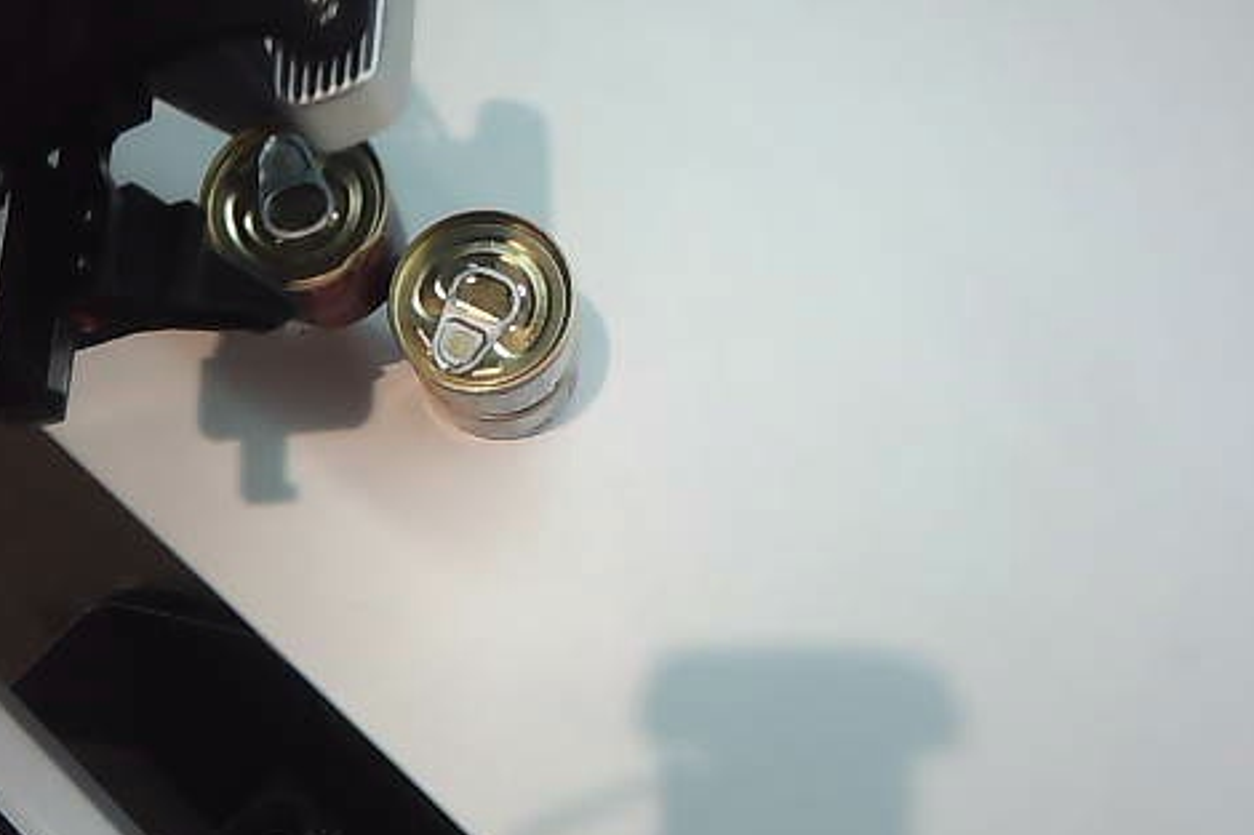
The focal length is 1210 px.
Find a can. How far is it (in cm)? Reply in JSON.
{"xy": [481, 294], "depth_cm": 35.0}
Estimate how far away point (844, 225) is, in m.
0.417
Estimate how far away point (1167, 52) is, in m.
0.418
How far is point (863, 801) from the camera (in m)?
0.383
